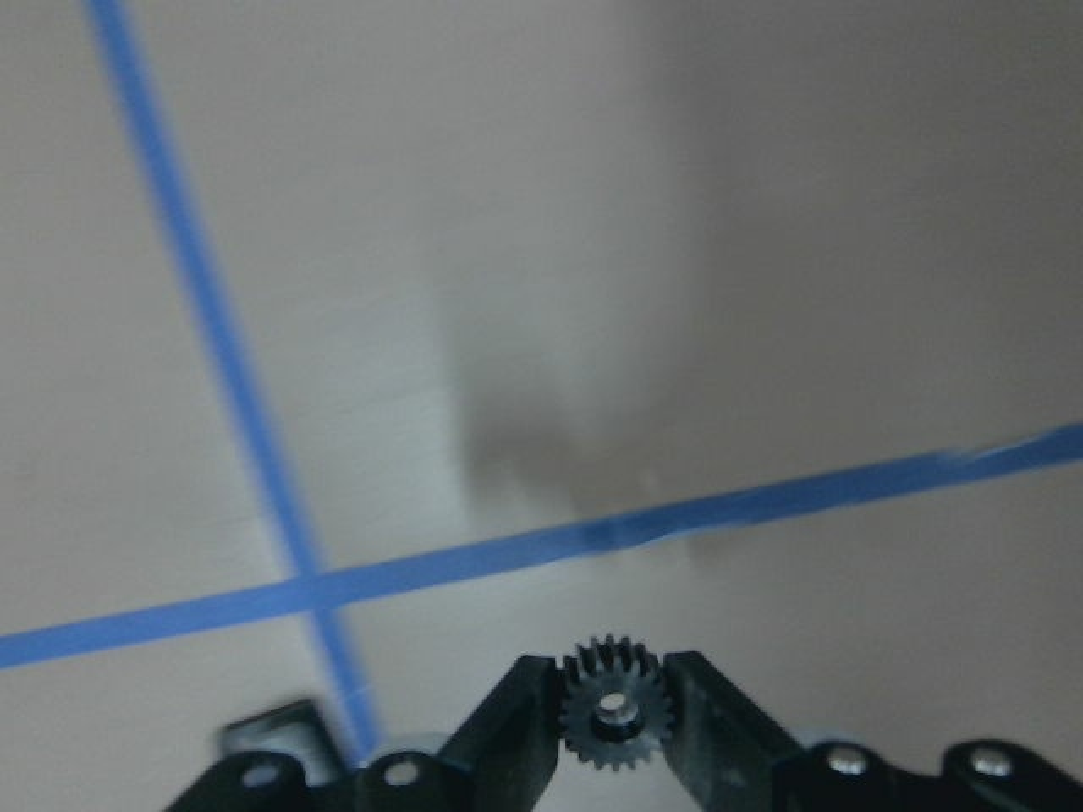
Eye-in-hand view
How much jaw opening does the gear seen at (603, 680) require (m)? Somewhere near 0.019 m.
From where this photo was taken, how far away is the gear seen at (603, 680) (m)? It's roughly 0.136 m from the lens.
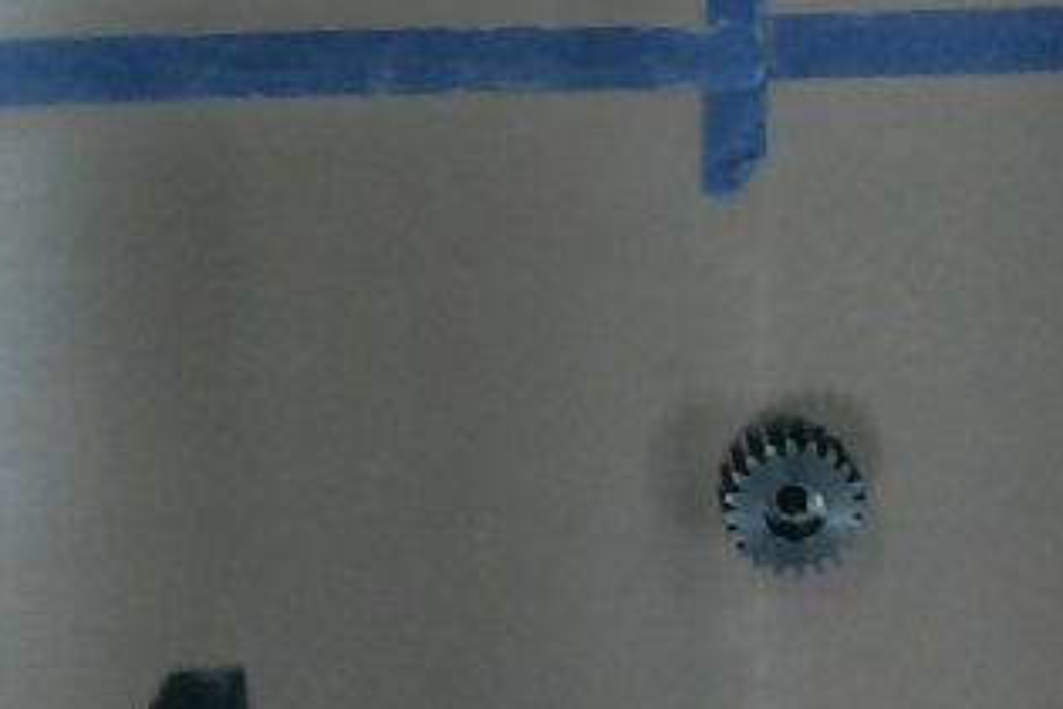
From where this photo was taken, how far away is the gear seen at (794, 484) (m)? It's roughly 0.224 m from the lens.
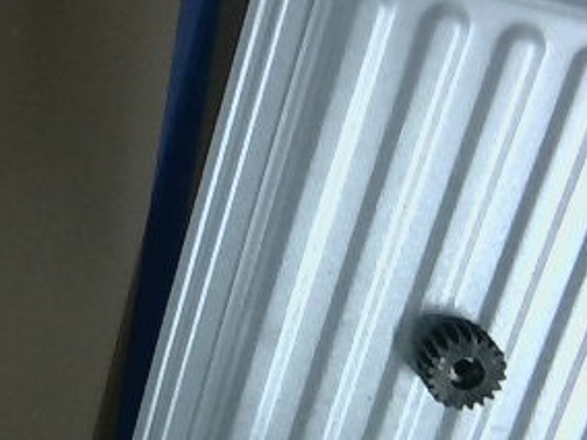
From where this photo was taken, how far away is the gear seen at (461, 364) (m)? It's roughly 0.251 m from the lens.
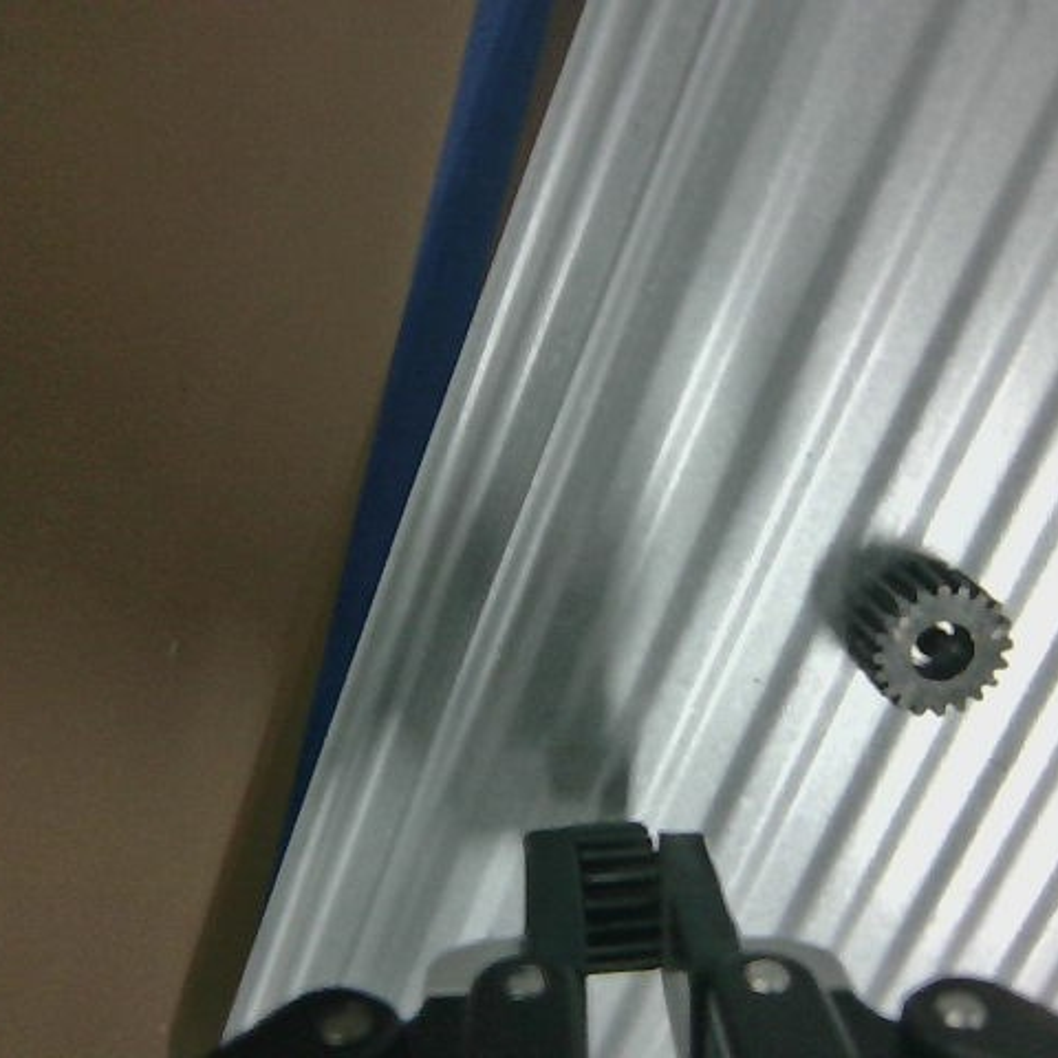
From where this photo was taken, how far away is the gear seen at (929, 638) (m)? It's roughly 0.151 m from the lens.
